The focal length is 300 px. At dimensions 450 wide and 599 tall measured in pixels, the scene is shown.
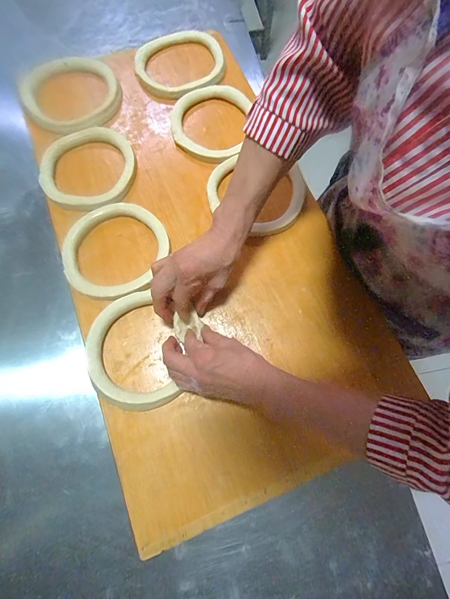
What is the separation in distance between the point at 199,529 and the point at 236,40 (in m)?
0.86

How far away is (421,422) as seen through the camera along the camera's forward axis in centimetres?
25.0

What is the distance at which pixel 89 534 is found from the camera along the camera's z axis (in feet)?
1.18

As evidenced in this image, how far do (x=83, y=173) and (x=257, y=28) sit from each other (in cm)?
178.8

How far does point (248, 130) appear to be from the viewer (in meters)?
0.34

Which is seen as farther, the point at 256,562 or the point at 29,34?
the point at 29,34

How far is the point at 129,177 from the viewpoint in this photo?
48.4cm

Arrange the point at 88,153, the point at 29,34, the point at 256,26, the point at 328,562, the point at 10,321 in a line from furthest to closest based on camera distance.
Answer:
the point at 256,26 → the point at 29,34 → the point at 88,153 → the point at 10,321 → the point at 328,562

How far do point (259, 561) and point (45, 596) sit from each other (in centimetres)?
24.4

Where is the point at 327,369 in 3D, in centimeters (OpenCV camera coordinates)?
(13.8, 9.4, 40.3)

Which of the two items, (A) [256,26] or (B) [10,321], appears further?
(A) [256,26]

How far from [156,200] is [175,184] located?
45 mm

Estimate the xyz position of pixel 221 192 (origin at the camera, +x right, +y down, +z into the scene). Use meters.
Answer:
(-0.007, -0.175, 0.493)

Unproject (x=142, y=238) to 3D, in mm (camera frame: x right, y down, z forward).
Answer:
(-129, -96, 469)

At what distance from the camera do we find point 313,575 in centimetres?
34.3

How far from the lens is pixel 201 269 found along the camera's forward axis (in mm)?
351

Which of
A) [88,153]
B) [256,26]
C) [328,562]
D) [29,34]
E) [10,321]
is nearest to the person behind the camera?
[328,562]

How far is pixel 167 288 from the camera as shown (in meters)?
0.37

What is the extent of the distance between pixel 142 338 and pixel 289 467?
249mm

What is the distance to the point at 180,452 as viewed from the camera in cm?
38.3

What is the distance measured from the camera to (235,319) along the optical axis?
1.397ft

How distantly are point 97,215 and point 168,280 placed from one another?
0.629 ft

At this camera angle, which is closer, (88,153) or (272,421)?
(272,421)
